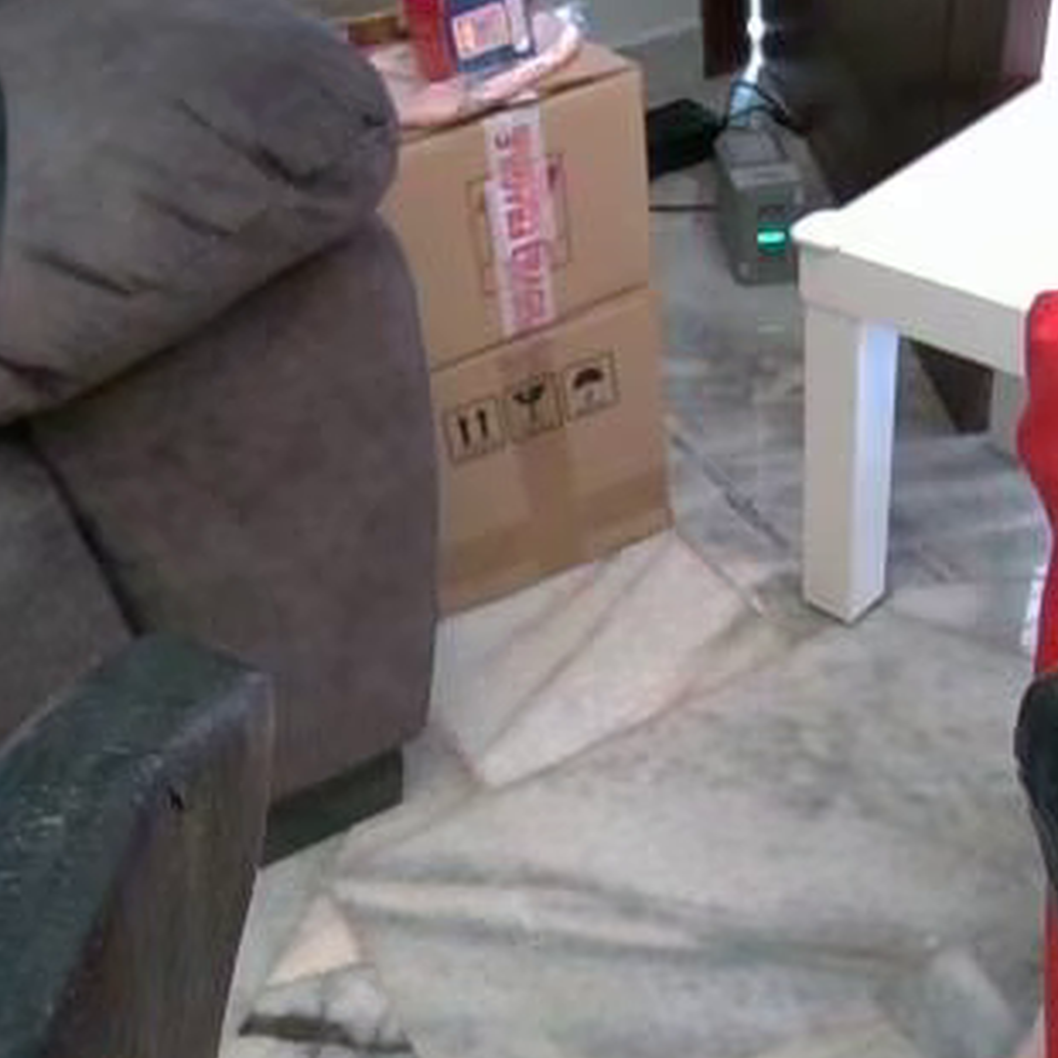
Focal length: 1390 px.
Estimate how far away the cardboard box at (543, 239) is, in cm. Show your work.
Physical size ≈ 15.8 cm
Edges: (492, 116), (574, 311)
Size in pixels = √((574 − 492)² + (311 − 116)²) = 212 px
Distance = focal length × physical size ÷ size in pixels = 1390 × 15.8 ÷ 212 = 103.6 cm
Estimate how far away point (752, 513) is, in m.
1.216
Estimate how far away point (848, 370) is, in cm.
94.1
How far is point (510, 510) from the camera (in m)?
1.113
